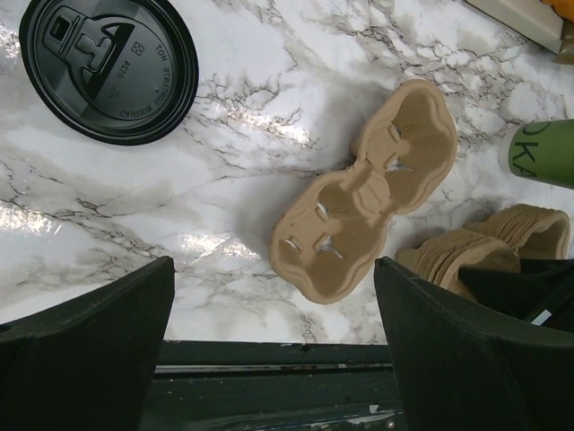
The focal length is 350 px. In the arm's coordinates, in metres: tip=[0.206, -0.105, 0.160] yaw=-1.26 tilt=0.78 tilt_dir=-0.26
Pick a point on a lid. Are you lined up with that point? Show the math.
Lid: at (110, 63)
Spot straight below the gripper: (192, 203)
Error right in the image: about -0.049 m
Error up in the image: about 0.095 m
Image right, in the arm's axes = (cos(yaw), sin(yaw)) = (cos(-1.26), sin(-1.26)) = (0.306, -0.952)
Image up, in the arm's axes = (-sin(yaw), cos(yaw)) = (0.952, 0.306)
Move = error right * image right + error up * image up = -0.049 * (0.306, -0.952) + 0.095 * (0.952, 0.306) = (0.075, 0.076) m
Goal = tip + move = (0.206, -0.105) + (0.075, 0.076) = (0.281, -0.029) m
Distance to move = sqrt(0.075^2 + 0.076^2) = 0.107 m
Lined up (within 0.02 m)? 0.107 >= 0.02, so no
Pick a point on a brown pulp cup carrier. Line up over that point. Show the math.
Brown pulp cup carrier: at (327, 240)
Spot straight below the gripper: (192, 203)
Error right in the image: about 0.128 m
Error up in the image: about -0.050 m
Image right, in the arm's axes = (cos(yaw), sin(yaw)) = (cos(-1.26), sin(-1.26)) = (0.306, -0.952)
Image up, in the arm's axes = (-sin(yaw), cos(yaw)) = (0.952, 0.306)
Move = error right * image right + error up * image up = 0.128 * (0.306, -0.952) + (-0.050) * (0.952, 0.306) = (-0.008, -0.137) m
Goal = tip + move = (0.206, -0.105) + (-0.008, -0.137) = (0.198, -0.242) m
Distance to move = sqrt((-0.008)^2 + (-0.137)^2) = 0.137 m
Already lined up (within 0.02 m)? 0.137 >= 0.02, so no
